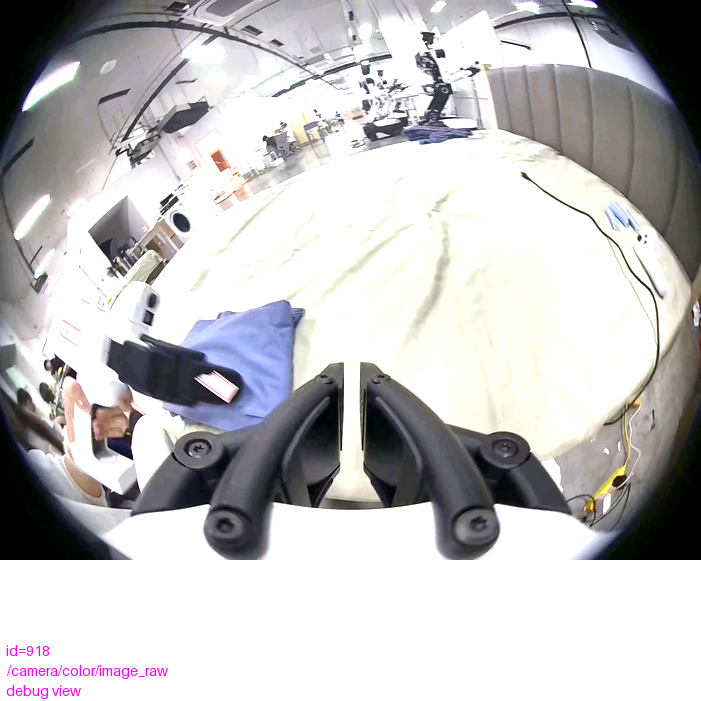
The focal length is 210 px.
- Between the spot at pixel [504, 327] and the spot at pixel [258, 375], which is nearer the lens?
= spot at pixel [504, 327]
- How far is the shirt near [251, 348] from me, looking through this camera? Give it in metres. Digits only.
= 0.231
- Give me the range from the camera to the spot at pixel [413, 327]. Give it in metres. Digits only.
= 0.215
